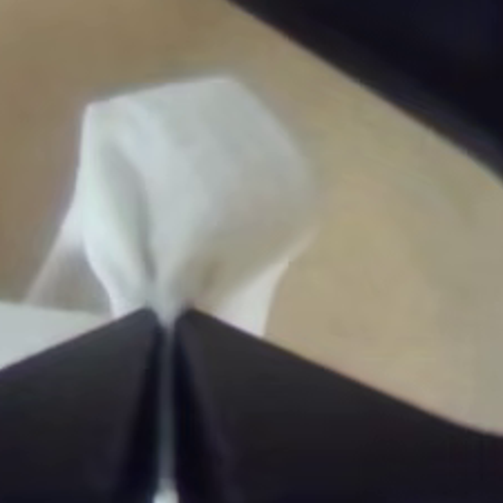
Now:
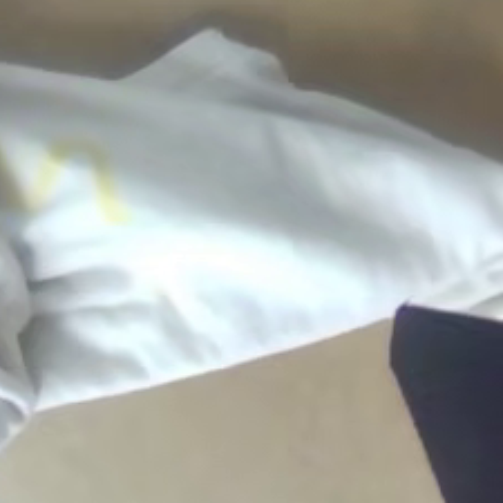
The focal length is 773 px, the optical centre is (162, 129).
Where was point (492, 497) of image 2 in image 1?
on the gripper
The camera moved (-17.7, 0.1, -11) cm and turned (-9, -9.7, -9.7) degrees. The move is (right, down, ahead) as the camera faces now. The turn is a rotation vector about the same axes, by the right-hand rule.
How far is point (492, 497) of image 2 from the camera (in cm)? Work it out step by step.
Same point in image 1: it moves with the camera, so can't triangulate
Depth ≈ 8.0 cm
